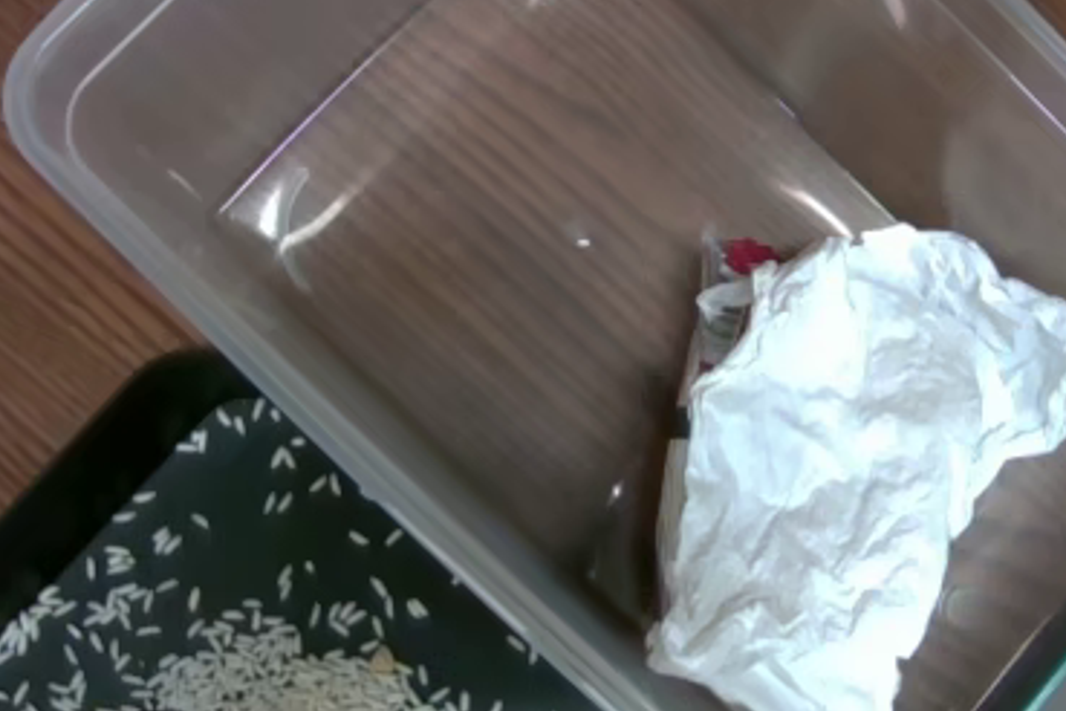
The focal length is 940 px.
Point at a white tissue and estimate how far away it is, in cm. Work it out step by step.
Location: (908, 374)
Edge pixels: (690, 412), (949, 547)
Size in pixels = √((949 − 690)² + (547 − 412)²) = 292 px
True size ≈ 7.9 cm
Distance = focal length × true size / size in pixels = 940 × 7.9 / 292 = 25.4 cm
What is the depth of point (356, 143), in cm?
29.6
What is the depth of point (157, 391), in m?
0.27
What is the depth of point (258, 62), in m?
0.25
